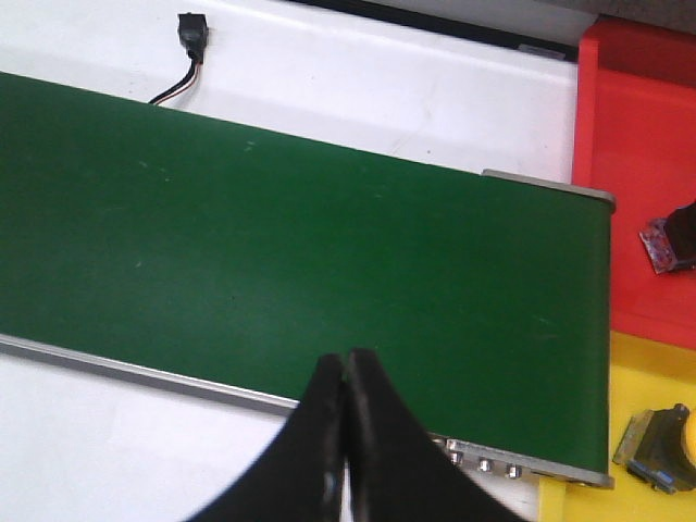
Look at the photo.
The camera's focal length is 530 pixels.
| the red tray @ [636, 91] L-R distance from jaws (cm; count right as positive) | +22.7 |
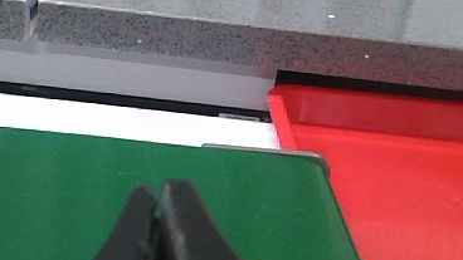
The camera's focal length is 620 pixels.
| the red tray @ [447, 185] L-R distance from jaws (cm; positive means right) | +22.4 |
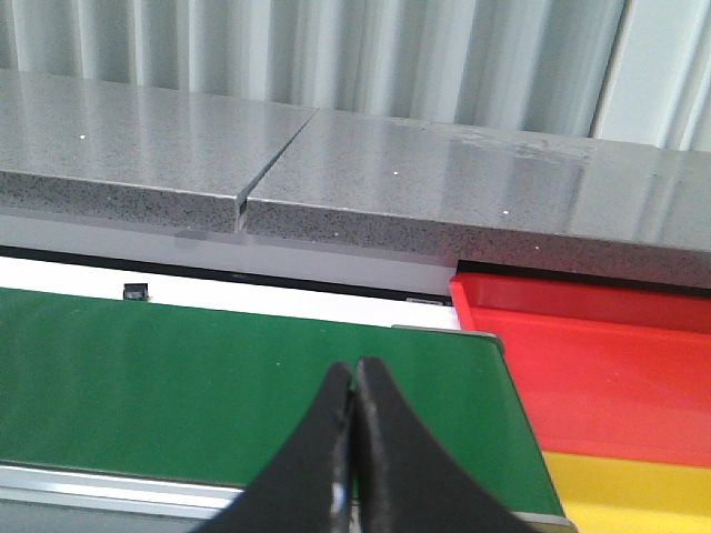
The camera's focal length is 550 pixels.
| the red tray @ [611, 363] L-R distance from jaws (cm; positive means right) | +22.6 |
